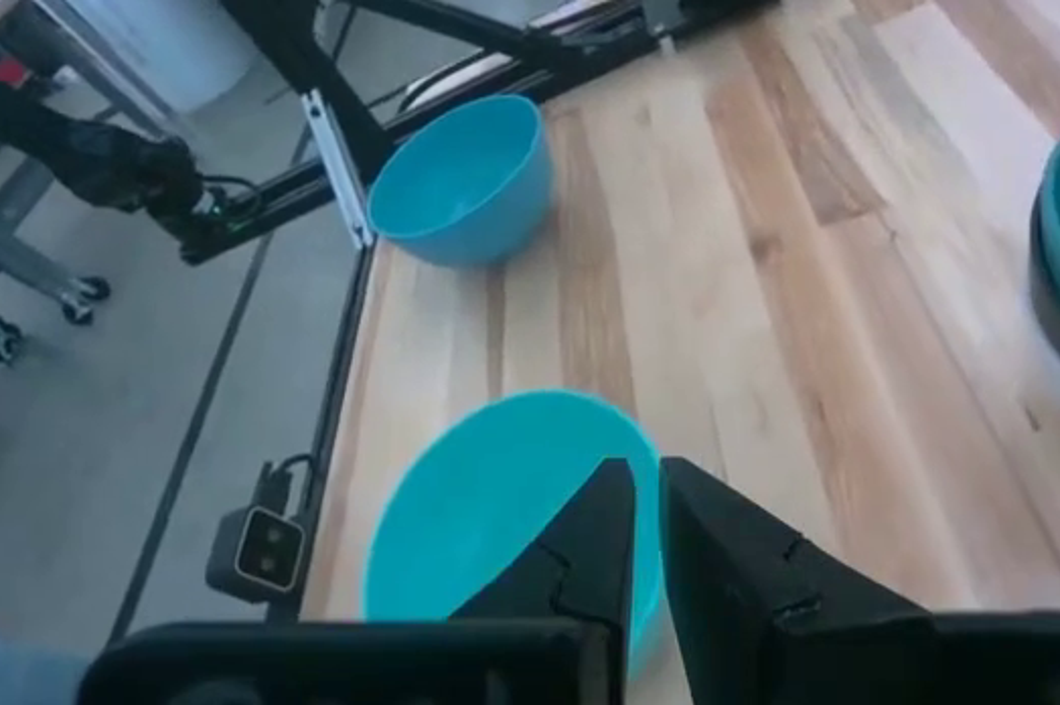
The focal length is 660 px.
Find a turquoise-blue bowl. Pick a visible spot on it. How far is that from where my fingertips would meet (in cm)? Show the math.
Where the fingertips would meet: pixel (643, 481), depth ≈ 10.9 cm
Turquoise-blue bowl: pixel (463, 183), depth ≈ 54.6 cm
Ahead = object depth - fingertip depth = 54.6 - 10.9 = 43.7 cm
Right of the fingertips ≈ -10.7 cm
Down from the fingertips ≈ -17.2 cm
Straight-line distance = √(ahead² + right² + down²) = √(43.7² + (-10.7)² + (-17.2)²) = 48.2 cm
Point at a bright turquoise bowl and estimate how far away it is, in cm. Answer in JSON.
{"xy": [485, 487], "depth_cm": 34.0}
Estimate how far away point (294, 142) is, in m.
3.10
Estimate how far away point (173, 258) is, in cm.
300.0
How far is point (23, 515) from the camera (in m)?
2.30
